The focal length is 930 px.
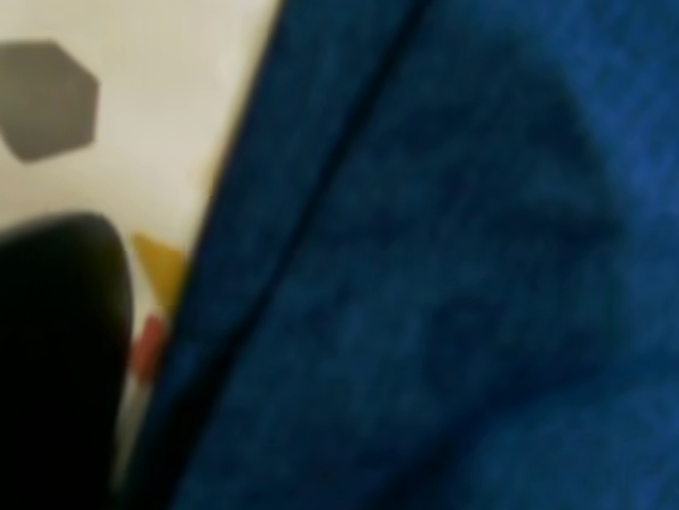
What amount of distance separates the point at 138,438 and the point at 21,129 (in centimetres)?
4.0

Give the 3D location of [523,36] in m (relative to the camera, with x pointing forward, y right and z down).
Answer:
(0.128, 0.026, -0.030)

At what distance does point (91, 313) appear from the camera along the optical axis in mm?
92

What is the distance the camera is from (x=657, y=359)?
5.29 inches

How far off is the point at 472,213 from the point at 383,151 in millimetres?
15

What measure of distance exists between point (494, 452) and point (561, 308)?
0.02m

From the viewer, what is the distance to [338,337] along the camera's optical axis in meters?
0.12

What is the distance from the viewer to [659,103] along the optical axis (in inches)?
5.26

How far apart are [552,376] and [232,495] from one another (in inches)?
1.86

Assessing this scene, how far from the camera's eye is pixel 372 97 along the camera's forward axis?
0.12 meters

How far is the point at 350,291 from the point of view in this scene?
122 millimetres

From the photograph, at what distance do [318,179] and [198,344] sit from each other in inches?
1.02

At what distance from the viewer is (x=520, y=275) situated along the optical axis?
12.8 cm

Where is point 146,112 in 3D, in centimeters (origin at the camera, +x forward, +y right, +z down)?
(12.0, -2.3, -1.7)

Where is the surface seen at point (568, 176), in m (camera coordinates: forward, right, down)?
(0.130, 0.032, -0.011)

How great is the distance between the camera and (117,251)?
4.26 inches

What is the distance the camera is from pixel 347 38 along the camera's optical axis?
124 mm
